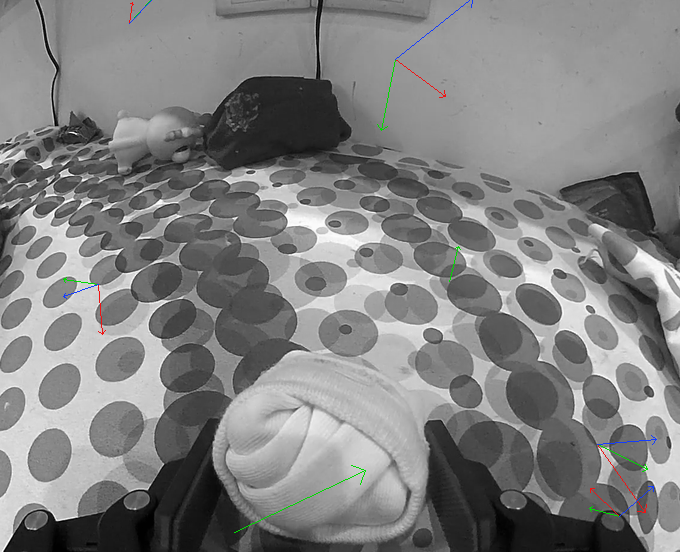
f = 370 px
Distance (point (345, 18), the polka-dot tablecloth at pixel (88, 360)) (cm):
27.4
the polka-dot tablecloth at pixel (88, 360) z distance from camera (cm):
13.3
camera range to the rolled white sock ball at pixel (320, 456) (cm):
7.7
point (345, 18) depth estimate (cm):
22.7
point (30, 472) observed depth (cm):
9.1
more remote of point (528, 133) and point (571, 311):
point (528, 133)
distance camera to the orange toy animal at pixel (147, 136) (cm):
24.4
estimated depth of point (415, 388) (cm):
13.2
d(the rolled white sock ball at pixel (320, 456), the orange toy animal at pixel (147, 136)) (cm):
26.8
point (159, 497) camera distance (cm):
6.7
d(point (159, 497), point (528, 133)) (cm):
30.4
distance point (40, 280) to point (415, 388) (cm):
22.1
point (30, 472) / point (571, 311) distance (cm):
26.6
